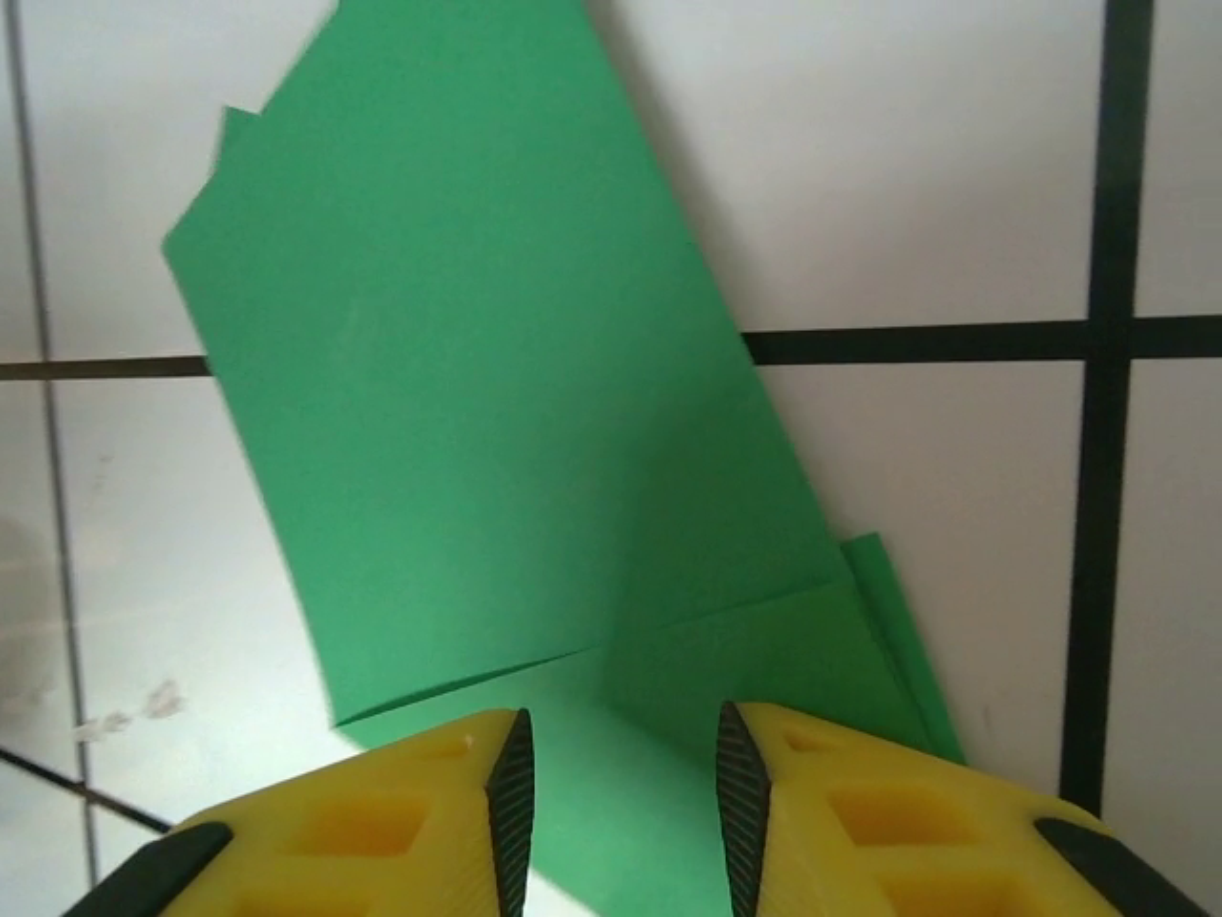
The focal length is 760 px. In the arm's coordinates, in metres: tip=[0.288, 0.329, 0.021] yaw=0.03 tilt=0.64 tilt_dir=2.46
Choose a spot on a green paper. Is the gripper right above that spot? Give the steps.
Green paper: at (520, 449)
Spot straight below the gripper: (661, 718)
Offset right in the picture: about -0.021 m
Offset up in the picture: about 0.037 m
Picture right, in the arm's axes = (cos(yaw), sin(yaw)) = (cos(0.03), sin(0.03)) = (1.000, 0.030)
Picture up, in the arm's axes = (-sin(yaw), cos(yaw)) = (-0.030, 1.000)
Move = offset right * picture right + offset up * picture up = -0.021 * (1.000, 0.030) + 0.037 * (-0.030, 1.000) = (-0.022, 0.036) m
New position = tip + move = (0.288, 0.329) + (-0.022, 0.036) = (0.266, 0.365) m
Length of the move = sqrt((-0.022)^2 + 0.036^2) = 0.042 m
Lined up (within 0.02 m)? 0.042 >= 0.02, so no
